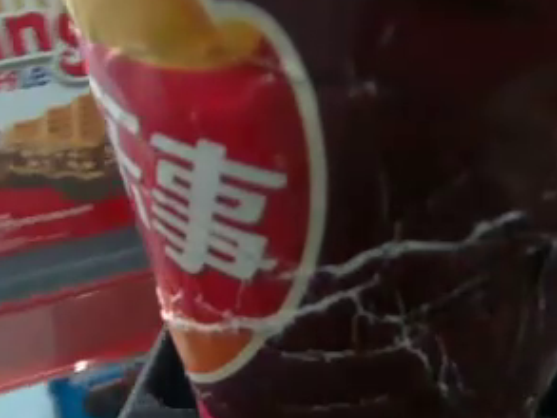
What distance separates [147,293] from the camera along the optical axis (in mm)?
275

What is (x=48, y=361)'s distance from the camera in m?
0.27

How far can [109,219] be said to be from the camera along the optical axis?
27.9cm

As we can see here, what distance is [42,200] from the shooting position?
261 mm

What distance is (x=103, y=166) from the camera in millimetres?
263

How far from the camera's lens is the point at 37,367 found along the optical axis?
0.27 meters

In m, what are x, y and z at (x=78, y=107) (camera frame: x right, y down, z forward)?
(-0.077, -0.039, 0.244)

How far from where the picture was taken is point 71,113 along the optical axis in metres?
0.24

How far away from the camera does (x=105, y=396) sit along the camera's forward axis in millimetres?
613

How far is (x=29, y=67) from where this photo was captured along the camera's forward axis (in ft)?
0.75
